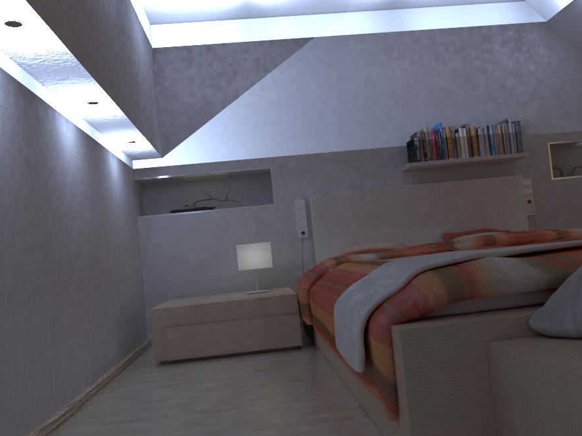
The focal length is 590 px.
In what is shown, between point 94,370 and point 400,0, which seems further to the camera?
point 400,0

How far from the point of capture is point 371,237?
438 centimetres

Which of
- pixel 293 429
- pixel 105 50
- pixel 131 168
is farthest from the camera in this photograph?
pixel 131 168

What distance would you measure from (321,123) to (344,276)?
2.18 meters

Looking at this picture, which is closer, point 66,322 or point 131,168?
point 66,322

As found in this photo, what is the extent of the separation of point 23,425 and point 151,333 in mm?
2386

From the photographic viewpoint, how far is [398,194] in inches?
174

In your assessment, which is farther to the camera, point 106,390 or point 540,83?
point 540,83

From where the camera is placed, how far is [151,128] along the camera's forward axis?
13.1 feet

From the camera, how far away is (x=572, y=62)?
4.69m

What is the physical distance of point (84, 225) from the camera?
2.92 meters

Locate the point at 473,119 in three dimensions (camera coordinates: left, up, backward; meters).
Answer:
(-1.43, 0.77, -4.60)

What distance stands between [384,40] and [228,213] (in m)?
1.80

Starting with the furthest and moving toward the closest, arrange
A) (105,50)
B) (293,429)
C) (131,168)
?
1. (131,168)
2. (105,50)
3. (293,429)

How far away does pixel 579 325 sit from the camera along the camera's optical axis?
51.6 inches

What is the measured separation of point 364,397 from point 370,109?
2.97m

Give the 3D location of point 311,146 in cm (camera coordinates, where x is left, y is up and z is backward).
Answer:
(-16, 54, -450)

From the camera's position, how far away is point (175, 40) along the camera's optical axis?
448cm

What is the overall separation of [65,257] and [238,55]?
2.47 metres

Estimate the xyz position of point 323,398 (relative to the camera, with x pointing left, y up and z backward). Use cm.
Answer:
(-13, -69, -224)

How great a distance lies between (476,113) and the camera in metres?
4.61

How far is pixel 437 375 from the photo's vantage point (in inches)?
55.3

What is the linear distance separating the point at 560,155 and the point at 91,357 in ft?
13.3
